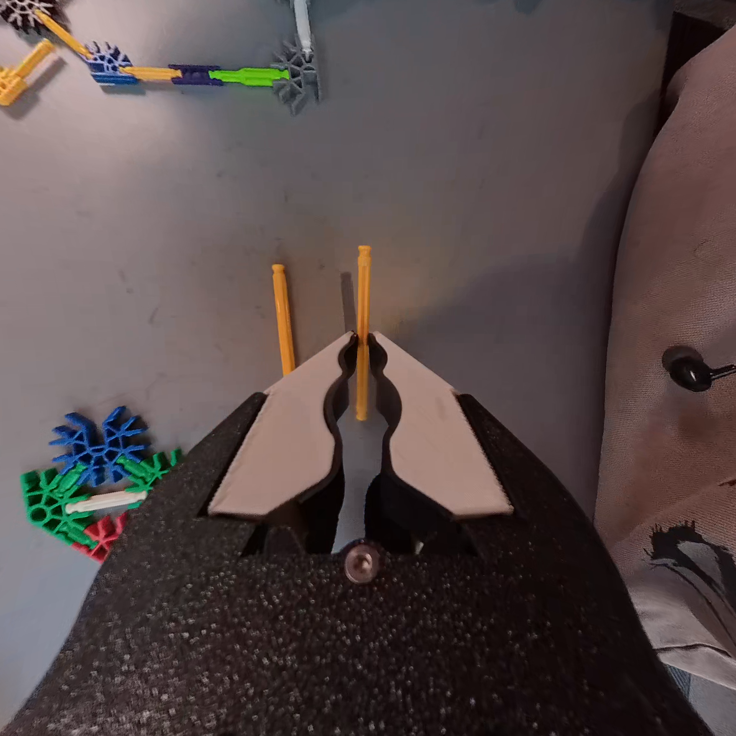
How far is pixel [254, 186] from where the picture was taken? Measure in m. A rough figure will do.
0.16 m
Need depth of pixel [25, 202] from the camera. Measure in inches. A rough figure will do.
5 in
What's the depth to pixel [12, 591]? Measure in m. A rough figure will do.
0.14 m
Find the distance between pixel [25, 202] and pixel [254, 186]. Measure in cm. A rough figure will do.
10 cm
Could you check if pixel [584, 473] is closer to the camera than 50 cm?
yes
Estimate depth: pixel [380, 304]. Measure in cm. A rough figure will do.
17 cm
